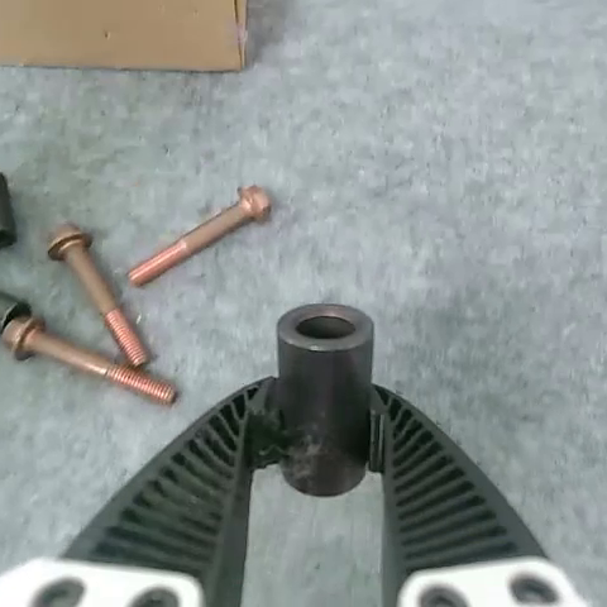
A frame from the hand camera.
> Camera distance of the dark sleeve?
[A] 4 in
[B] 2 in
[A] 4 in
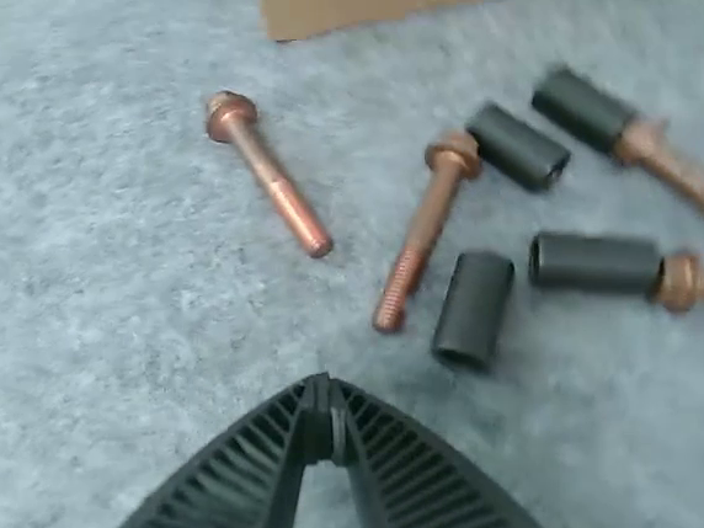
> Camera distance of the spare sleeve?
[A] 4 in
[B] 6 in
[B] 6 in
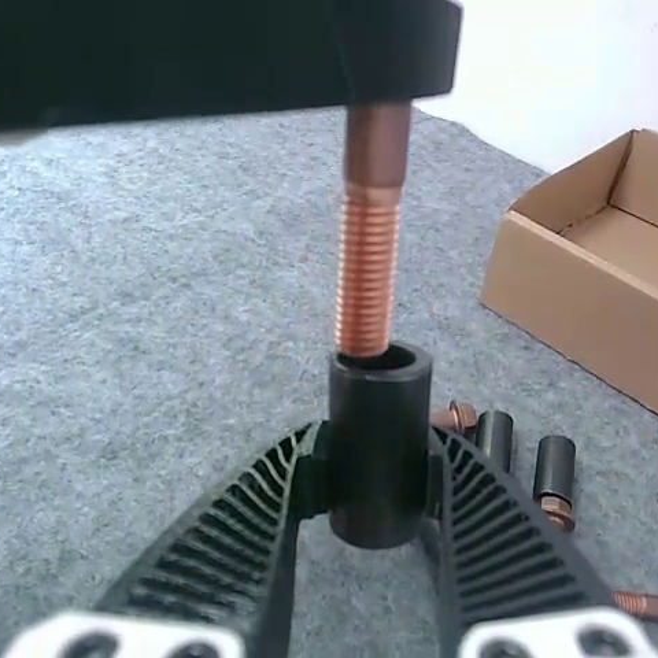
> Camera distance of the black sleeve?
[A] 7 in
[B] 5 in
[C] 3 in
[B] 5 in
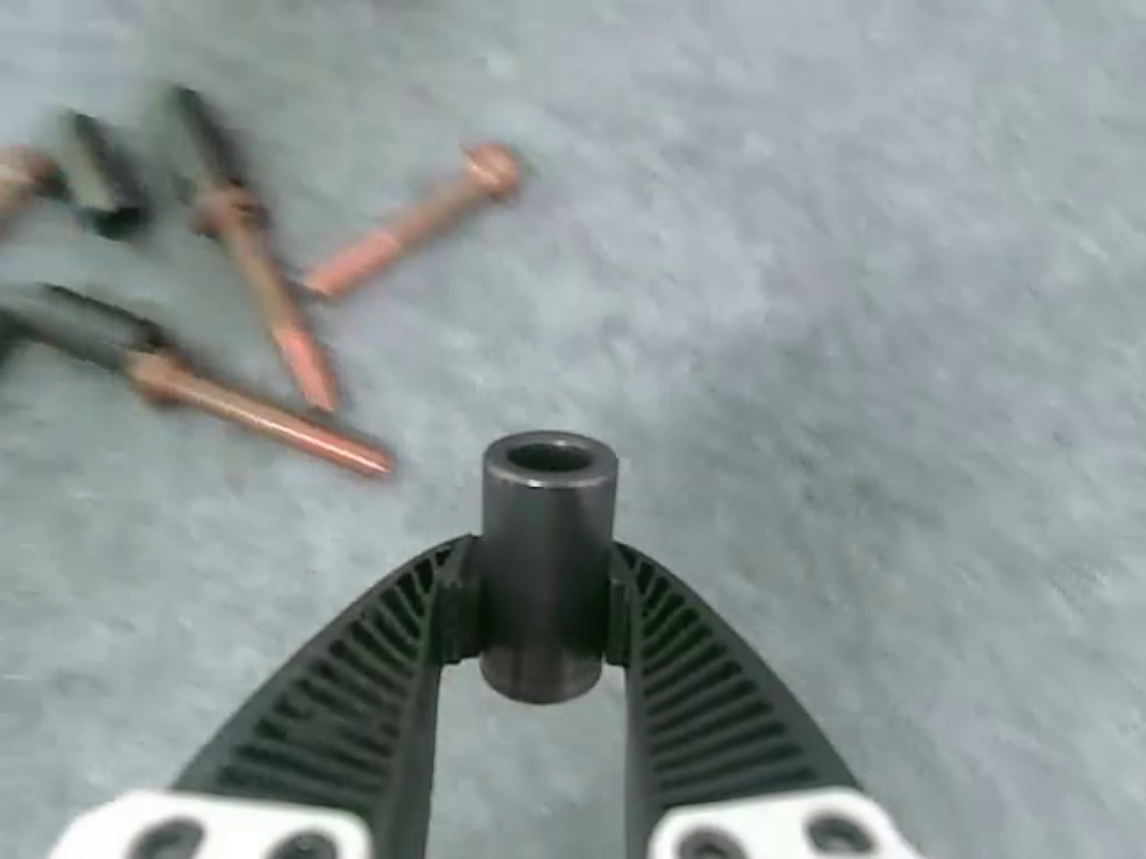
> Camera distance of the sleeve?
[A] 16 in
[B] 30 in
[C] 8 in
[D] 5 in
[D] 5 in
